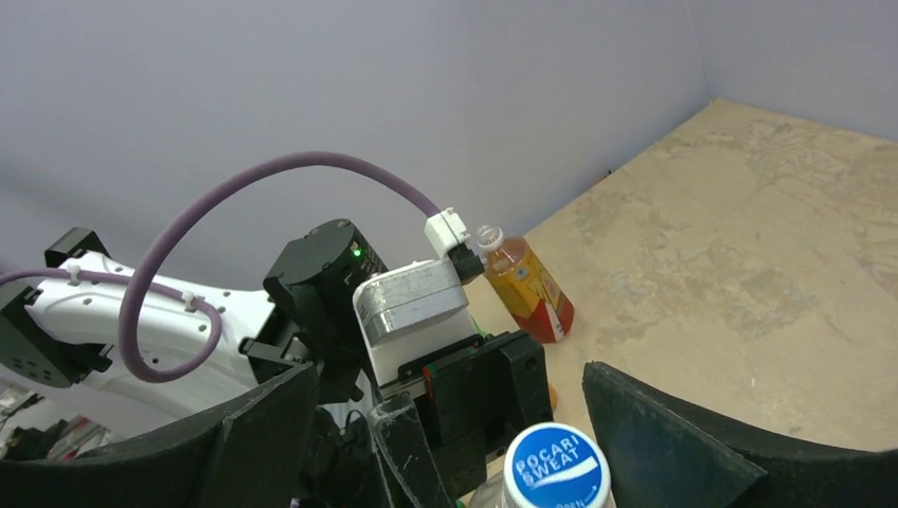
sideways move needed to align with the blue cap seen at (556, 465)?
right 0.030 metres
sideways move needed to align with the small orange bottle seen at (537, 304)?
right 0.103 metres
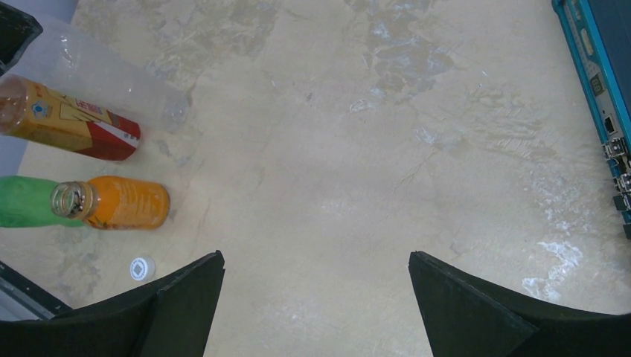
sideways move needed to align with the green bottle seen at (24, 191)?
left 0.340 metres
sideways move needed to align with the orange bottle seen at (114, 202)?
left 0.221 metres
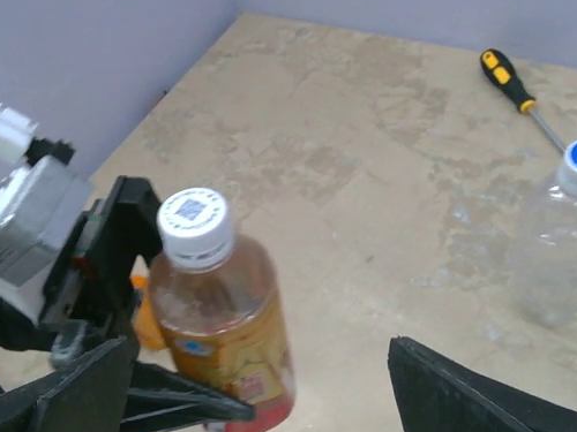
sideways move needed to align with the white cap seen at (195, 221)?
left 0.027 metres
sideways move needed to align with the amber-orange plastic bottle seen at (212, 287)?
left 0.021 metres
